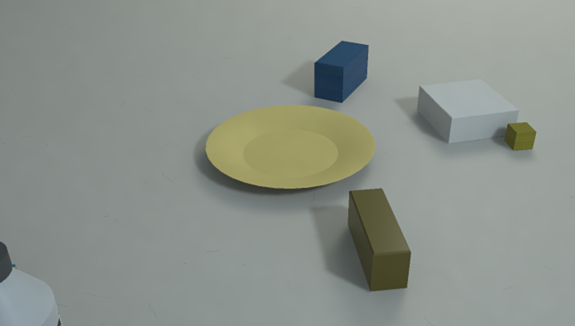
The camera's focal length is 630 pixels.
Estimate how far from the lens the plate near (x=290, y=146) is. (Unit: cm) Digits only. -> 75.2
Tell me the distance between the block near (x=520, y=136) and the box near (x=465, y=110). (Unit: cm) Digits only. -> 7.0
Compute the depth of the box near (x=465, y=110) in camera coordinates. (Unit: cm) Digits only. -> 75.8
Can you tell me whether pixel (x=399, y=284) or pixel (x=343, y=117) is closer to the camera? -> pixel (x=399, y=284)
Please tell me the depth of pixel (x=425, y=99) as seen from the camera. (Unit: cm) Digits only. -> 80.9
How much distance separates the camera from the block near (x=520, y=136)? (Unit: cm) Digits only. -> 73.3
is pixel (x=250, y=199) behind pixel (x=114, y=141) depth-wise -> no
